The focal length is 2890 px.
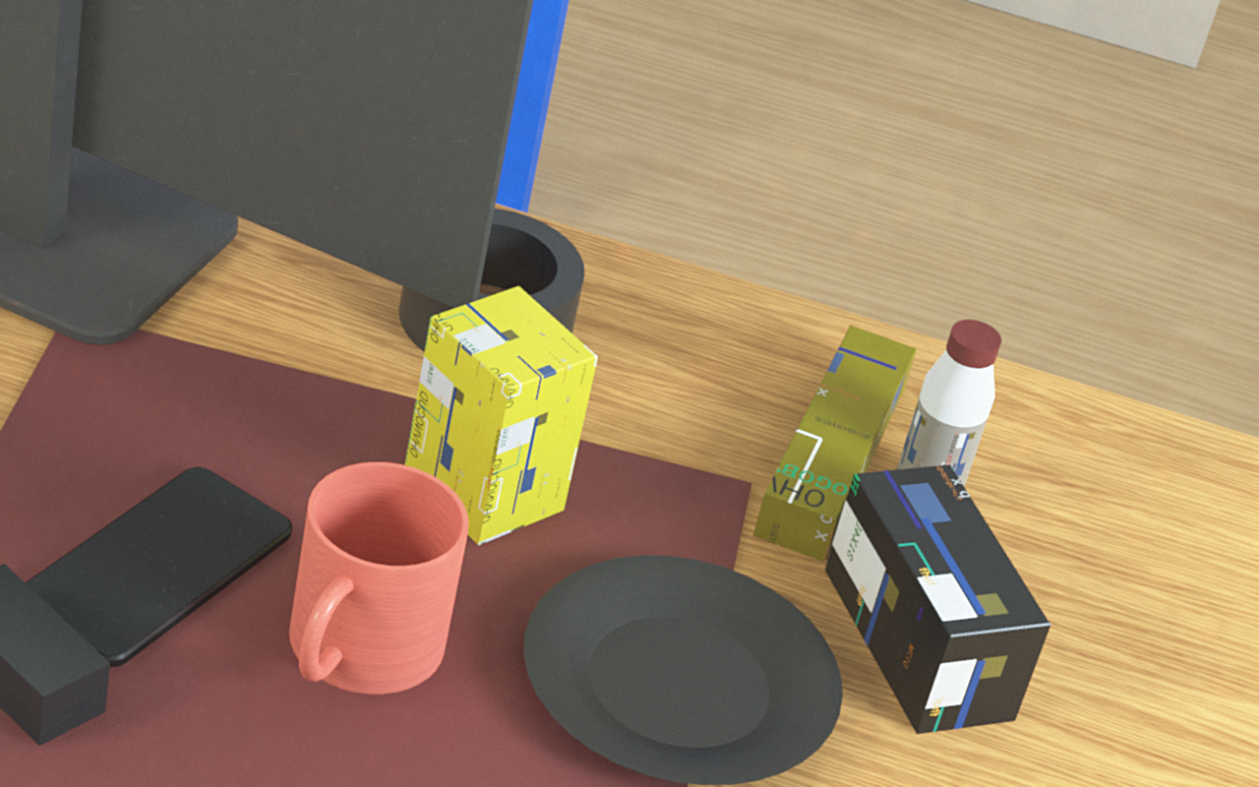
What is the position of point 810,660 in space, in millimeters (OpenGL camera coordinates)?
(101, -148, -1607)

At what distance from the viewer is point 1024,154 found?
3.593 metres

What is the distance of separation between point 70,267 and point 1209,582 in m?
0.718

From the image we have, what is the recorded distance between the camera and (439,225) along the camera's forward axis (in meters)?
1.672

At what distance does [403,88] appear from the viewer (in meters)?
1.630

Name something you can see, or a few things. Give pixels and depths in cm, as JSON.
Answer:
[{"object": "bottle", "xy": [954, 401], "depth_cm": 168.7}, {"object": "box", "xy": [834, 443], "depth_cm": 173.0}]

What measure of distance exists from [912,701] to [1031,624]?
3.22 inches

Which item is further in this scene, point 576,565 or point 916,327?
point 916,327

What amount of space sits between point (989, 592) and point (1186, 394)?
1732 millimetres

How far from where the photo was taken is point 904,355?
1812 mm

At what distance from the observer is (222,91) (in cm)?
168.6

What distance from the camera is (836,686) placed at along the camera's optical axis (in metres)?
1.590

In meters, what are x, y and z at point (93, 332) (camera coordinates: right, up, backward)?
(-0.319, 0.037, -1.722)

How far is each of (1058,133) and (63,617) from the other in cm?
231.9

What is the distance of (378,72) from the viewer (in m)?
1.632

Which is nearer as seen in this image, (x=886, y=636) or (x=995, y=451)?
(x=886, y=636)

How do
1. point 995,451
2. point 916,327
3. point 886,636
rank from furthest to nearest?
point 916,327 > point 995,451 > point 886,636

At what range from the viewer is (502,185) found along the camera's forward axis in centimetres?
317.3
